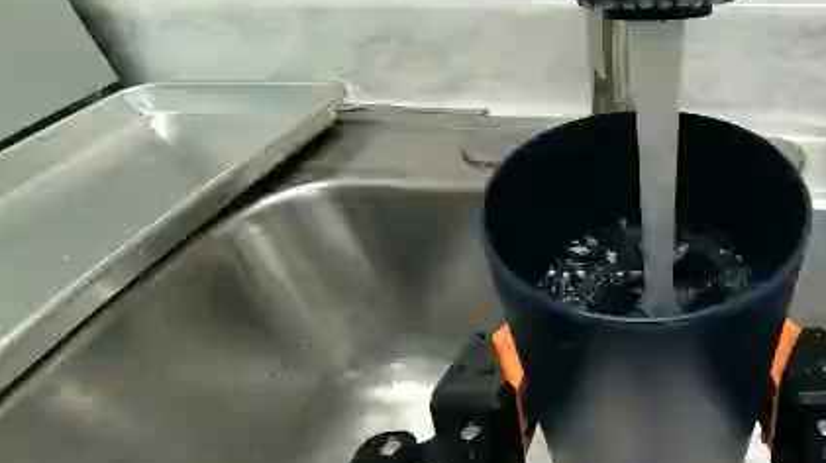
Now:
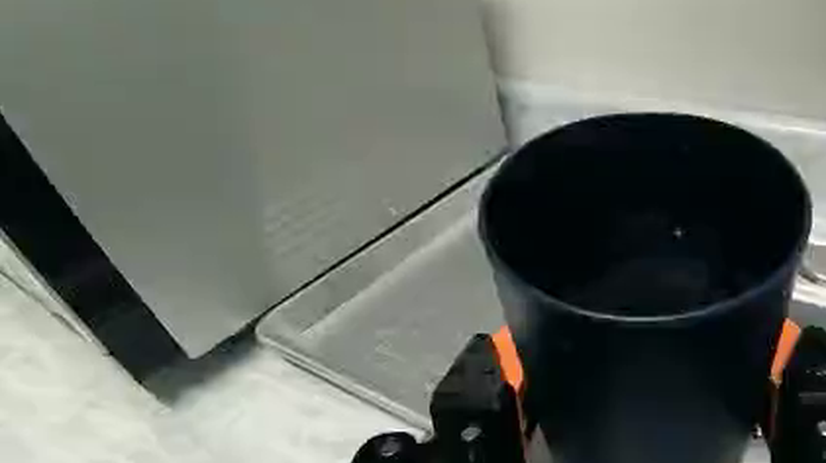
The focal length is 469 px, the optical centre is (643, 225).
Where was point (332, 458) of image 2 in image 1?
out of view
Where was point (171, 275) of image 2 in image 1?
out of view
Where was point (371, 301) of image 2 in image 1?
out of view
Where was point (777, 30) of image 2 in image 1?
out of view
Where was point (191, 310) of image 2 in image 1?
out of view
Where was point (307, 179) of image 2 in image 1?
out of view
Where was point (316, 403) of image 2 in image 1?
out of view
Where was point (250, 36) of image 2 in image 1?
out of view
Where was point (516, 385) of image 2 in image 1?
on the gripper
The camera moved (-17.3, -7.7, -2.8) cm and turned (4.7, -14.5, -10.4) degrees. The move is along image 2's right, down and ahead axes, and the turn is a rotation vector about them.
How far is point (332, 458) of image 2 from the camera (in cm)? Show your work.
Same point in image 1: out of view, so can't triangulate
Depth ≈ 28.1 cm
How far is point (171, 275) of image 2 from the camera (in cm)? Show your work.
Same point in image 1: out of view, so can't triangulate
Depth ≈ 28.7 cm
